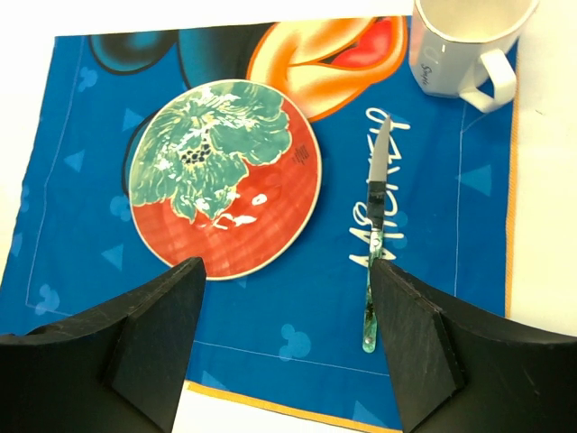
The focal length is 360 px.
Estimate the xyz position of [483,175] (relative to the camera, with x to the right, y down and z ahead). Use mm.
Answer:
(187, -37, 333)

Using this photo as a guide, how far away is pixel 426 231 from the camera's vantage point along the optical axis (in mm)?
337

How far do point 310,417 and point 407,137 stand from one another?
289 millimetres

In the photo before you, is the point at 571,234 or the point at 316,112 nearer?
the point at 571,234

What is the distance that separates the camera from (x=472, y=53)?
26.1 cm

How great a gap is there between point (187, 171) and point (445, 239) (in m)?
0.279

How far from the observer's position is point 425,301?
3.66 inches

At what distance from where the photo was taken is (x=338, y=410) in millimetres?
332

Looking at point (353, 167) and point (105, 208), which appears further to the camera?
point (105, 208)

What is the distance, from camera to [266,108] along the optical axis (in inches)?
14.98

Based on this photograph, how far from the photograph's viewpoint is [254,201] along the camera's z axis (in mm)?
376

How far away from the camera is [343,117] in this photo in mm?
376

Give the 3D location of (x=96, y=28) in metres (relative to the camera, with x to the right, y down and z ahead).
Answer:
(-0.259, -0.256, 0.481)

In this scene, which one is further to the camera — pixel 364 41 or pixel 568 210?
pixel 364 41

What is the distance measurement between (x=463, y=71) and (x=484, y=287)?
187 mm

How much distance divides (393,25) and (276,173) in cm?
20.4

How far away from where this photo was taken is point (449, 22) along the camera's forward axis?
0.306 metres

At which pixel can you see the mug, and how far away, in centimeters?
[464, 41], 25.1 centimeters
